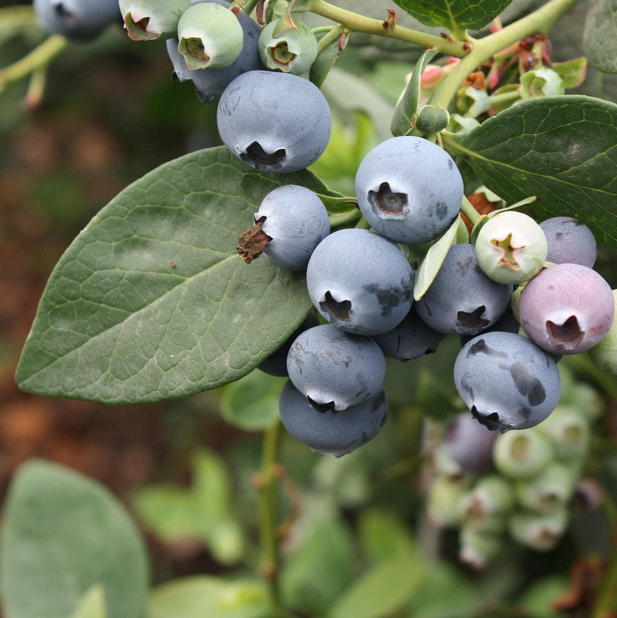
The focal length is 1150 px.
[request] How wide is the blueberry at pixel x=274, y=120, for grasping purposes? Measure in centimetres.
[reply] 1.6 cm
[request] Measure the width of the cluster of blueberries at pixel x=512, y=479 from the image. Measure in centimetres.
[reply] 3.4 cm
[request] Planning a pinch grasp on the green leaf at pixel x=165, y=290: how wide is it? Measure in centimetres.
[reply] 3.2 cm
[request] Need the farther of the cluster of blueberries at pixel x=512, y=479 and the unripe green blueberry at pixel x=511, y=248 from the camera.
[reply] the cluster of blueberries
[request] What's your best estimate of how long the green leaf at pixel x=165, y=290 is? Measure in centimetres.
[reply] 5.2 cm
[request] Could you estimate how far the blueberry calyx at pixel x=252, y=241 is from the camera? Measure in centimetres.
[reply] 15.8 cm
